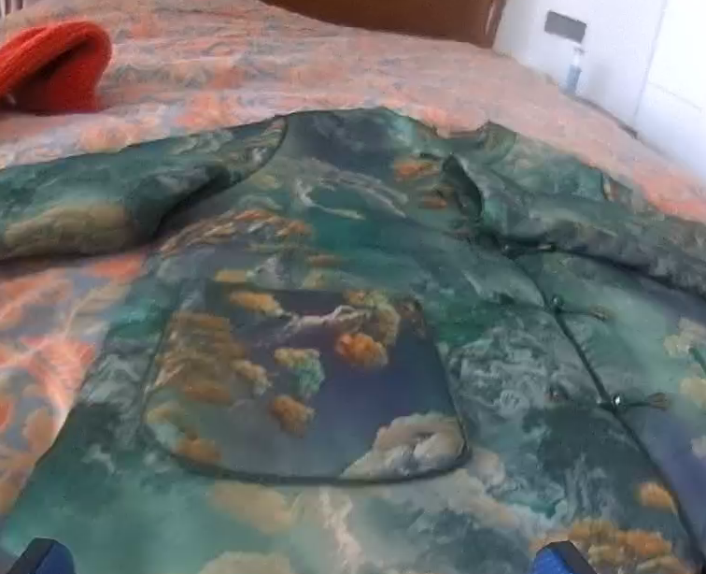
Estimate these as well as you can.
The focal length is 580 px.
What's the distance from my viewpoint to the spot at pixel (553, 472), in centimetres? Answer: About 21.6 cm.
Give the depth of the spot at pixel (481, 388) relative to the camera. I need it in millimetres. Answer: 259 mm.
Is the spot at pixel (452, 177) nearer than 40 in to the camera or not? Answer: Yes.
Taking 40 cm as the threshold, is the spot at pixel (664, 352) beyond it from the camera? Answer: No.
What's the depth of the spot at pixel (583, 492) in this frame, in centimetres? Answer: The camera is 20.9 cm from the spot at pixel (583, 492).
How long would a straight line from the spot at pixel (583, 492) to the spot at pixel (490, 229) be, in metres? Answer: They're about 0.253 m apart.
